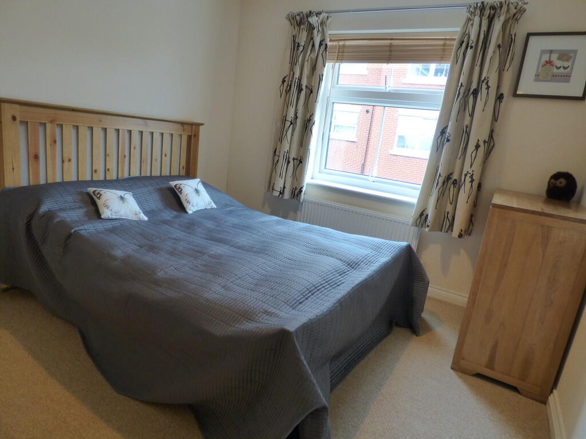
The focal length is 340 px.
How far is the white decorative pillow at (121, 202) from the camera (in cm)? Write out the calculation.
Edges: (88, 188), (147, 220)
True span ≈ 43.7 cm
Span in the image = √((147 - 88)² + (220 - 188)²) = 67 px
Depth = focal length × true span / span in the image = 340 × 43.7 / 67 = 221.8 cm
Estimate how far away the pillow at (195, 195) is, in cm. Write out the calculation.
Edges: (169, 182), (216, 208)
True span ≈ 41.9 cm
Span in the image = √((216 - 169)² + (208 - 182)²) = 54 px
Depth = focal length × true span / span in the image = 340 × 41.9 / 54 = 263.8 cm
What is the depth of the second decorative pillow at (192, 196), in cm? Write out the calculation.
Edges: (169, 182), (216, 208)
True span ≈ 41.9 cm
Span in the image = √((216 - 169)² + (208 - 182)²) = 54 px
Depth = focal length × true span / span in the image = 340 × 41.9 / 54 = 263.8 cm
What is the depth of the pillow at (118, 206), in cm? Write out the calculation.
Edges: (88, 188), (147, 220)
True span ≈ 43.7 cm
Span in the image = √((147 - 88)² + (220 - 188)²) = 67 px
Depth = focal length × true span / span in the image = 340 × 43.7 / 67 = 221.8 cm
